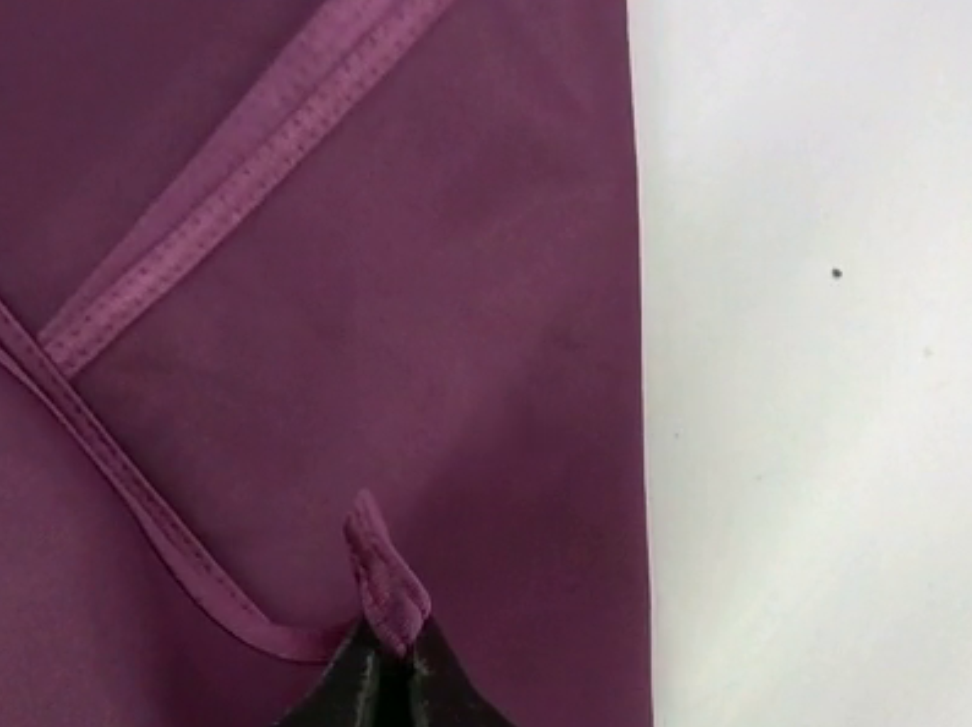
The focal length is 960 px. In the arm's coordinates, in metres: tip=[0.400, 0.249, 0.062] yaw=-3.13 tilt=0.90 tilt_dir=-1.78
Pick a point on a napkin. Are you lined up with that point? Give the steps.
Napkin: pixel (118, 446)
Going straight down, the gripper lands at: (334, 600)
Offset right in the picture ~ -0.041 m
Offset up in the picture ~ 0.029 m
Picture right, in the arm's axes = (cos(yaw), sin(yaw)) = (cos(-3.13), sin(-3.13)) = (-1.000, -0.012)
Picture up, in the arm's axes = (-sin(yaw), cos(yaw)) = (0.012, -1.000)
Move = offset right * picture right + offset up * picture up = -0.041 * (-1.000, -0.012) + 0.029 * (0.012, -1.000) = (0.041, -0.029) m
Target = tip + move = (0.400, 0.249) + (0.041, -0.029) = (0.441, 0.220) m
Distance to move = sqrt(0.041**2 + (-0.029)**2) = 0.050 m
Lined up (within 0.02 m)? 0.050 >= 0.02, so no
